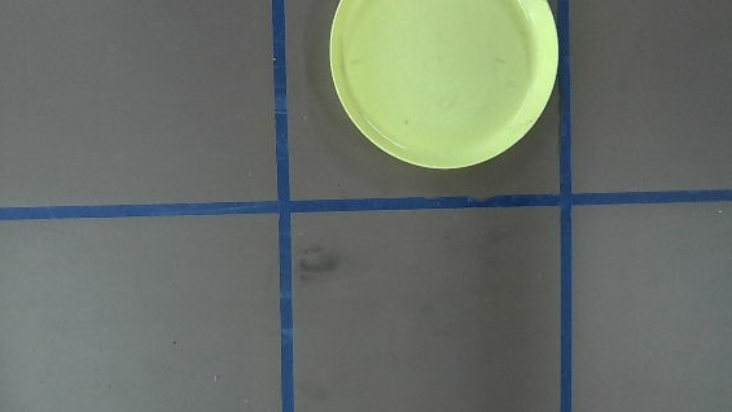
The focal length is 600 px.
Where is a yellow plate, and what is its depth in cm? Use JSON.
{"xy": [442, 43], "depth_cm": 49.3}
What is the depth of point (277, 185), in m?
0.495
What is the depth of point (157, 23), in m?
0.483
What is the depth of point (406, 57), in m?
0.492
